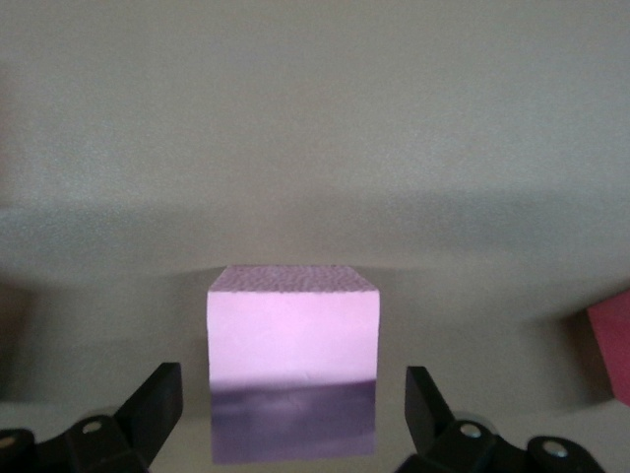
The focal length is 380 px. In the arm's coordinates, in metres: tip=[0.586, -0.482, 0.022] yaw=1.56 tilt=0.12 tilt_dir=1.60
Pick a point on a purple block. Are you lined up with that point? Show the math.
Purple block: at (293, 329)
Spot straight below the gripper: (294, 385)
Gap right in the image ~ -0.001 m
Gap up in the image ~ 0.035 m
Image right, in the arm's axes = (cos(yaw), sin(yaw)) = (cos(1.56), sin(1.56)) = (0.011, 1.000)
Image up, in the arm's axes = (-sin(yaw), cos(yaw)) = (-1.000, 0.011)
Move = gap right * image right + gap up * image up = -0.001 * (0.011, 1.000) + 0.035 * (-1.000, 0.011) = (-0.035, -0.001) m
New position = tip + move = (0.586, -0.482) + (-0.035, -0.001) = (0.551, -0.483) m
Length of the move = sqrt((-0.035)**2 + (-0.001)**2) = 0.035 m
Lined up (within 0.02 m)? 0.035 >= 0.02, so no
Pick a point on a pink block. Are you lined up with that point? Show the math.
Pink block: at (608, 315)
Spot straight below the gripper: (294, 385)
Gap right in the image ~ 0.167 m
Gap up in the image ~ 0.016 m
Image right, in the arm's axes = (cos(yaw), sin(yaw)) = (cos(1.56), sin(1.56)) = (0.011, 1.000)
Image up, in the arm's axes = (-sin(yaw), cos(yaw)) = (-1.000, 0.011)
Move = gap right * image right + gap up * image up = 0.167 * (0.011, 1.000) + 0.016 * (-1.000, 0.011) = (-0.014, 0.167) m
New position = tip + move = (0.586, -0.482) + (-0.014, 0.167) = (0.572, -0.315) m
Length of the move = sqrt((-0.014)**2 + 0.167**2) = 0.168 m
Lined up (within 0.02 m)? 0.168 >= 0.02, so no
